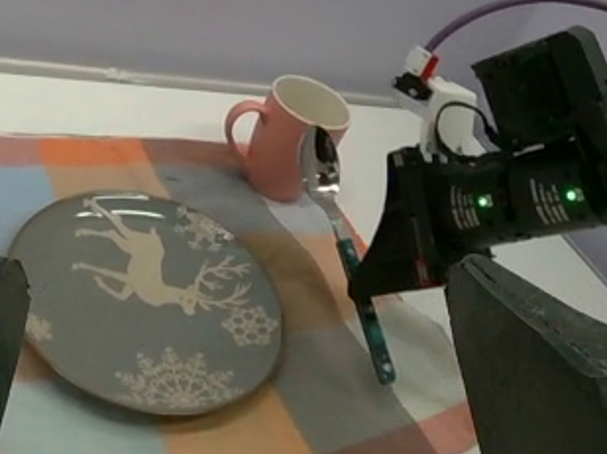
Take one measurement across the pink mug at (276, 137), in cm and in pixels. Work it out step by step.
Real size ≈ 11.5 cm
Edge pixels: (248, 177), (316, 81)
Size in the image = √((316 − 248)² + (177 − 81)²) = 118 px
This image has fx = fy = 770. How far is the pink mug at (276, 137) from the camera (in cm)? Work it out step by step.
Depth = focal length × real size ÷ size in the image = 770 × 11.5 ÷ 118 = 75.0 cm
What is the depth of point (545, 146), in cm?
47.2
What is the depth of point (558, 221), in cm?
46.7
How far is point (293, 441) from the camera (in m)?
0.542
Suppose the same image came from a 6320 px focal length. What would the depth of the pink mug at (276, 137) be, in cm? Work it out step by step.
Depth = focal length × real size ÷ size in the image = 6320 × 11.5 ÷ 118 = 615.9 cm
